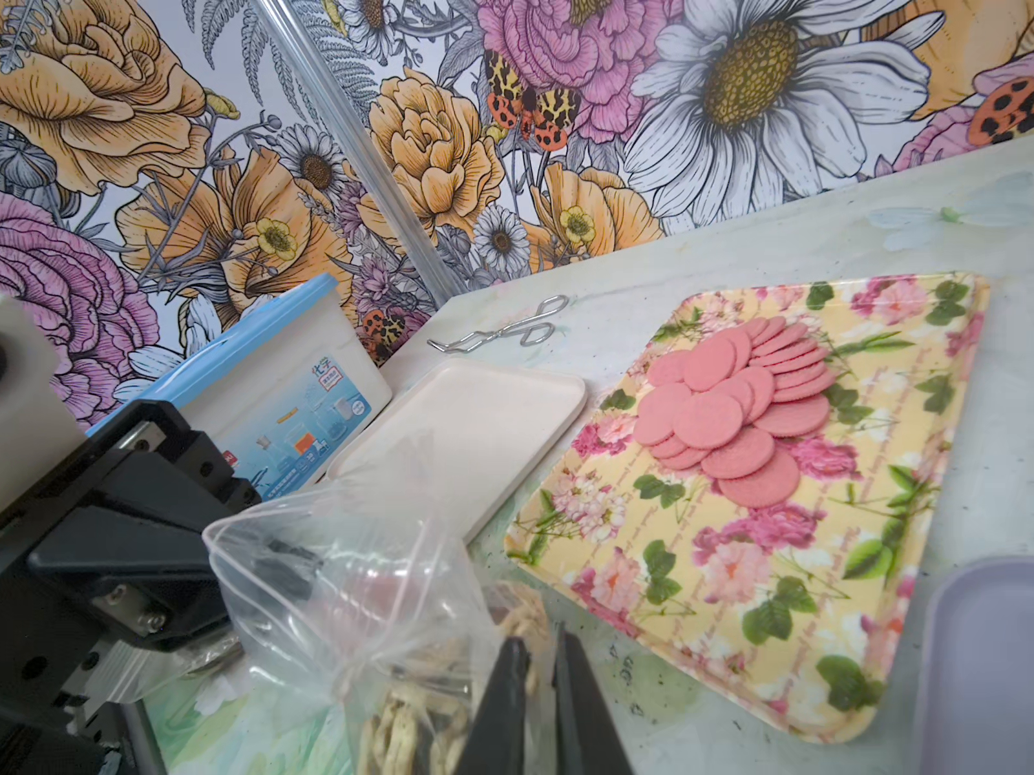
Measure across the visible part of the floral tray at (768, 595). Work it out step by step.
True size ≈ 21.4 cm
Edges: (588, 423), (930, 518)
Size in the image = √((930 − 588)² + (518 − 423)²) = 355 px
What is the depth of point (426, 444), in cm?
47.9
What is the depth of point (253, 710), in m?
0.317
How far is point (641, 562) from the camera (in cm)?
25.6
